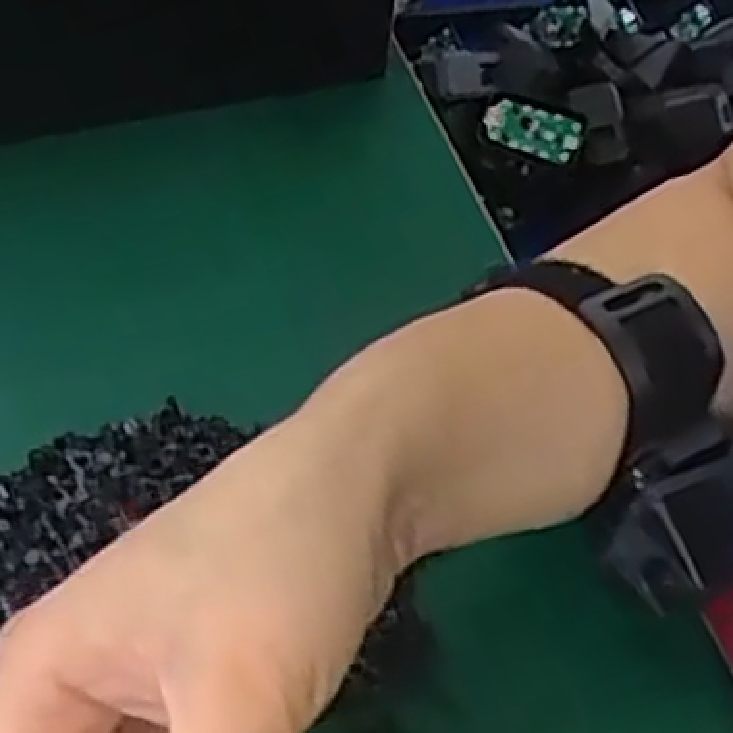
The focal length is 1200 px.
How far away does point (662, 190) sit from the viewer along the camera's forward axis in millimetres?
379

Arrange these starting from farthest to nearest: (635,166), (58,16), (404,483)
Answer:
(635,166) > (58,16) > (404,483)

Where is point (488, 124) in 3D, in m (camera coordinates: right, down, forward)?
(0.082, -0.162, 0.798)

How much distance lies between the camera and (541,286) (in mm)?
328

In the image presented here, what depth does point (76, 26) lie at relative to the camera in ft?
1.515

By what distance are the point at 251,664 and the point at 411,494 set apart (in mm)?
62

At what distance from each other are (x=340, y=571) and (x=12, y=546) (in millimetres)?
137

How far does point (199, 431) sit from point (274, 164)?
0.548ft

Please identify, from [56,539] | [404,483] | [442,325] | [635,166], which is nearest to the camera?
[404,483]

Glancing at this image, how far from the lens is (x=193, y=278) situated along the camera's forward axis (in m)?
0.471

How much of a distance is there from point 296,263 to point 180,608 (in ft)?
0.916

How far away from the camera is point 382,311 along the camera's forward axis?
511 mm

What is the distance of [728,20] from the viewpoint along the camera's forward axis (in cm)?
89.6

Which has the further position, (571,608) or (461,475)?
(571,608)

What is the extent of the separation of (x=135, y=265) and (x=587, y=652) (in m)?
0.235

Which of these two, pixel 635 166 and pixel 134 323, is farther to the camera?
pixel 635 166

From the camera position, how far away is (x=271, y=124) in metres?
0.516

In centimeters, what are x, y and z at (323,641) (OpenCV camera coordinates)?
(-0.9, 5.4, 23.8)

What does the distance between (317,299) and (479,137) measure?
13.28 inches

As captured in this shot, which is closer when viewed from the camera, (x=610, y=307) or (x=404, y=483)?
(x=404, y=483)

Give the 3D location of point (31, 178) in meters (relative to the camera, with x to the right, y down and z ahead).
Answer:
(-0.132, -0.074, 0.466)

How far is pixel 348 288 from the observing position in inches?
19.90

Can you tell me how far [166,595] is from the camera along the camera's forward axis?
0.767ft
